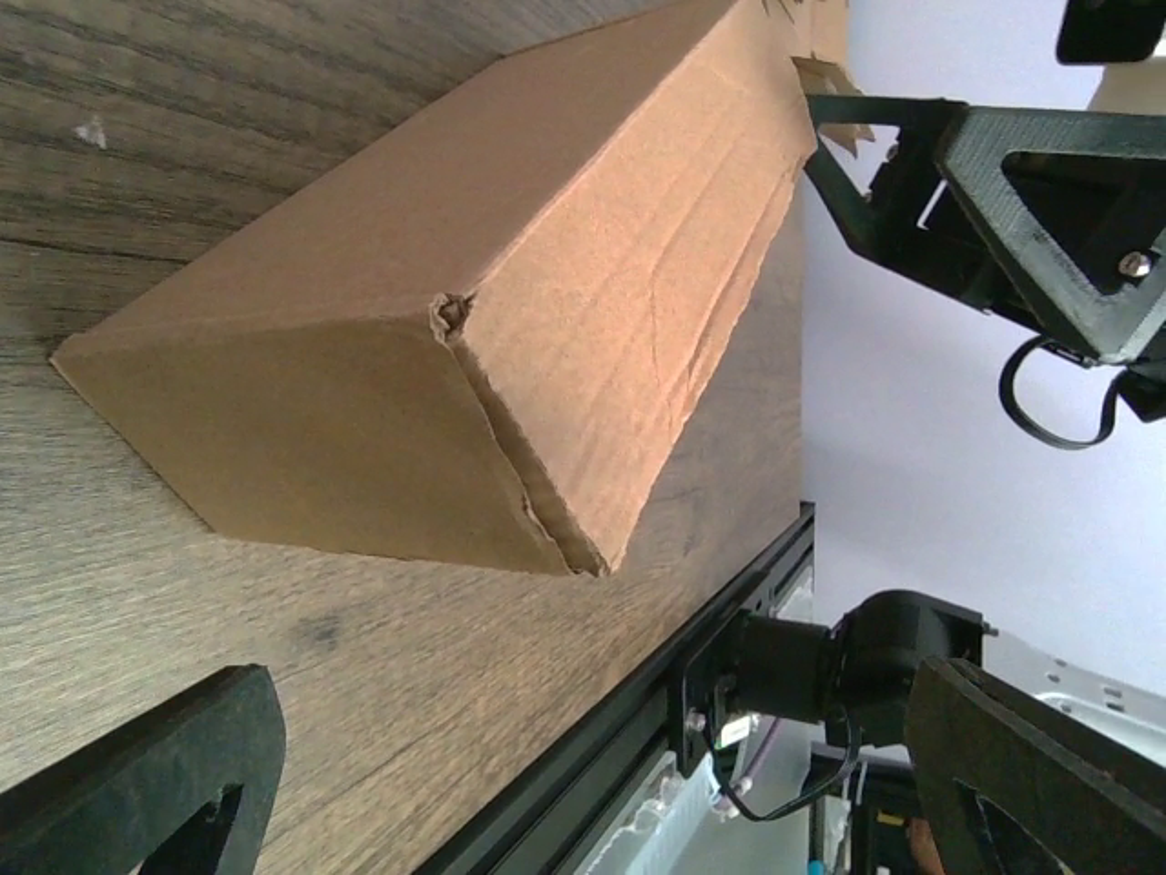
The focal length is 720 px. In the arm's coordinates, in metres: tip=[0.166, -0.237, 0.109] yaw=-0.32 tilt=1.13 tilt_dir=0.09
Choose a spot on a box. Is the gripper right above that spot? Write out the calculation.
Box: pixel (447, 360)
Spot straight below the gripper: (141, 606)
Error right in the image ≈ -0.011 m (measured in the arm's xy plane; from this camera angle, the point appears right of the landing spot)
Error up in the image ≈ 0.046 m
Image right, in the arm's axes = (cos(yaw), sin(yaw)) = (cos(-0.32), sin(-0.32)) = (0.949, -0.315)
Image up, in the arm's axes = (-sin(yaw), cos(yaw)) = (0.315, 0.949)
Move = error right × image right + error up × image up = -0.011 × (0.949, -0.315) + 0.046 × (0.315, 0.949) = (0.004, 0.047) m
New position = tip + move = (0.166, -0.237) + (0.004, 0.047) = (0.170, -0.190) m
Length of the move = √(0.004² + 0.047²) = 0.047 m
Lined up (within 0.02 m)? 0.047 ≥ 0.02, so no
